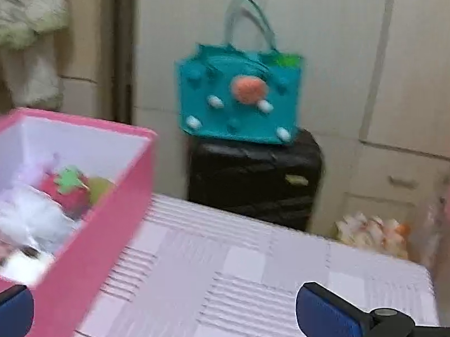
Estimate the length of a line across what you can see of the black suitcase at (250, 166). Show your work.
Physical size ~ 34.6 cm
Edge pixels: (189, 150), (319, 185)
Apparent size = sqrt((319 - 189)**2 + (185 - 150)**2) = 135 px
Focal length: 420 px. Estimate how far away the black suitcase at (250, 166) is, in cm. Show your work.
Depth = focal length * physical size / apparent size = 420 * 34.6 / 135 = 107.6 cm
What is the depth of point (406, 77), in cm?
100.7
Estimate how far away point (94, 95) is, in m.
1.390
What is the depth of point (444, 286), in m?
1.024
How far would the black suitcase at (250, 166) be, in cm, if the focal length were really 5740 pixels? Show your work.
Depth = focal length * physical size / apparent size = 5740 * 34.6 / 135 = 1471.1 cm
